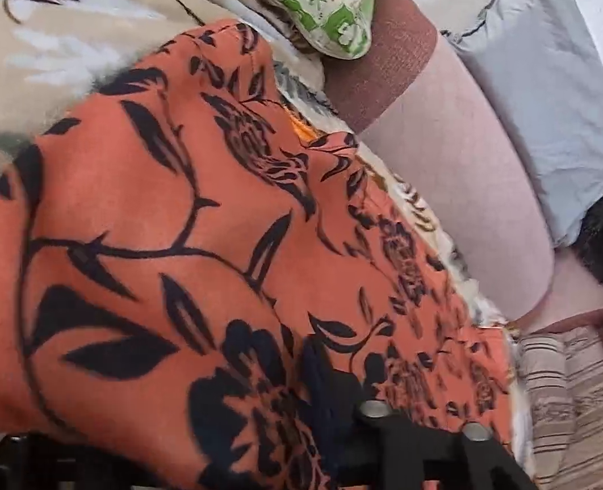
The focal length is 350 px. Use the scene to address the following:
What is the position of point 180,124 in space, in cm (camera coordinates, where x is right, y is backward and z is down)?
(-4.1, -11.1, -4.3)

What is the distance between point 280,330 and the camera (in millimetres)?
109

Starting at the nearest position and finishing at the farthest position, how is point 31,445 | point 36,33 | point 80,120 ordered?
point 31,445
point 80,120
point 36,33

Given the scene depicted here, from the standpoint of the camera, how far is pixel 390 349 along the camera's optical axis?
182 millimetres

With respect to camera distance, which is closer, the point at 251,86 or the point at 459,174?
the point at 251,86

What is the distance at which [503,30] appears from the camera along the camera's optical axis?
18.68 inches

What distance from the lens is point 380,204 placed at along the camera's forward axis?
0.29 m

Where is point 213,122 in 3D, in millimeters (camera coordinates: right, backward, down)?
(-34, -130, -49)

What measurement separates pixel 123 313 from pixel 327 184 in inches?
6.49

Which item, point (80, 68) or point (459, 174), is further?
point (459, 174)

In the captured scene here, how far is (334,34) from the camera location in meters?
0.31

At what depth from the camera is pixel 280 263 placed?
0.13m

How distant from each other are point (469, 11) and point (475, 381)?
705mm

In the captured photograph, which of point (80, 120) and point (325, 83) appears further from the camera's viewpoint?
point (325, 83)

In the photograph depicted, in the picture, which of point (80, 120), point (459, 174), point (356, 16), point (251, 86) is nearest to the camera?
point (80, 120)

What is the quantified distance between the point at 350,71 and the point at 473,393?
1.335 feet

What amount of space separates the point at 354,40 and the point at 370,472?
14.76 inches

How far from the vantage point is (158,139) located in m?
0.10

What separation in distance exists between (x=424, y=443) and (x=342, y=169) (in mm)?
182

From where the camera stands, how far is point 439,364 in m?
0.24

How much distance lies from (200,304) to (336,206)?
0.474ft

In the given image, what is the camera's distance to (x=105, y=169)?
0.08m

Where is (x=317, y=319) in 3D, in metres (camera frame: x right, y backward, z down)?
(0.007, -0.139, 0.030)
